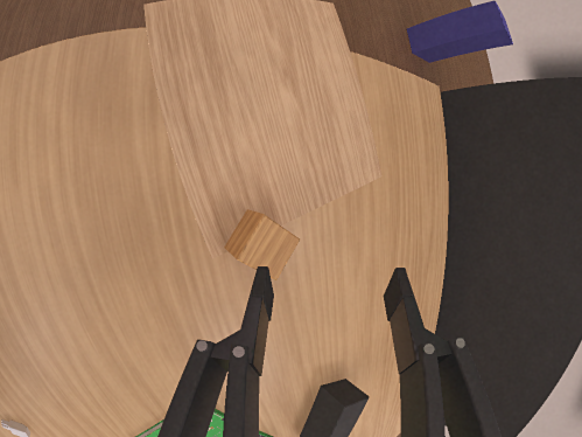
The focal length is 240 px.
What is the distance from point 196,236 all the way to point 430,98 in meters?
0.45

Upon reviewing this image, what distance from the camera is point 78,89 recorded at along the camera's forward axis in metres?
0.13

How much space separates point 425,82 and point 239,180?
38.9 centimetres

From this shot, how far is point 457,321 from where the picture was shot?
529mm

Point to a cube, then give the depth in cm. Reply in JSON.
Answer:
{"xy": [261, 243], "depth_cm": 19.1}

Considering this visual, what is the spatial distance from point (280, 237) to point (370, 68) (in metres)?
0.26

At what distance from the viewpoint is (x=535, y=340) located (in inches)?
12.54

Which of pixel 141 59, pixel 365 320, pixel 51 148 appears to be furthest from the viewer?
pixel 365 320

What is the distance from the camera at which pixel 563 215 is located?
0.863ft

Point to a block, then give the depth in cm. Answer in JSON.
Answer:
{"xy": [332, 416], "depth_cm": 27.2}

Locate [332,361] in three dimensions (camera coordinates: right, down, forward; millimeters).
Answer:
(59, 212, 317)

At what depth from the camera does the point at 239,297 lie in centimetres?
23.2

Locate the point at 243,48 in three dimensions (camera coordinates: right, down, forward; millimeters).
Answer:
(-50, -164, 196)

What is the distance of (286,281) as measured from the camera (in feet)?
0.84

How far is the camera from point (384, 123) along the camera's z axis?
1.002 ft

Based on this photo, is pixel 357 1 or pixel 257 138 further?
pixel 357 1

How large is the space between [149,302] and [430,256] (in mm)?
463

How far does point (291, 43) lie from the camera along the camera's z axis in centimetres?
21.9

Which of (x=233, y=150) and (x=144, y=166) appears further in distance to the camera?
(x=233, y=150)
